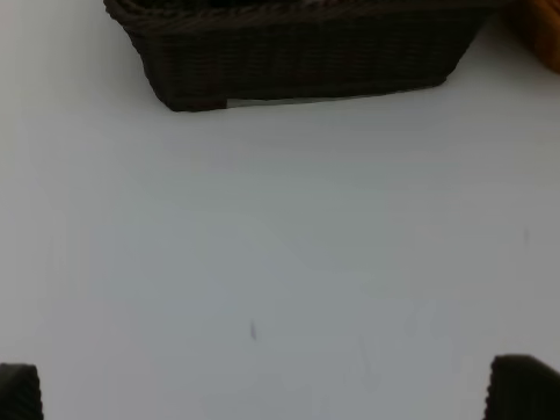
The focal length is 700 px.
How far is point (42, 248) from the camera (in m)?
0.460
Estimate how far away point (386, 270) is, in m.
0.456
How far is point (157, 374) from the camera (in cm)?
40.6
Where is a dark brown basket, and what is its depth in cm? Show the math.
Pixel: (419, 4)
Endpoints: (115, 19), (485, 19)
Size in pixels = 485 − 115 = 370 px
Actual size ≈ 26.0 cm
Depth = focal length × actual size ÷ size in pixels = 700 × 26.0 ÷ 370 = 49.2 cm
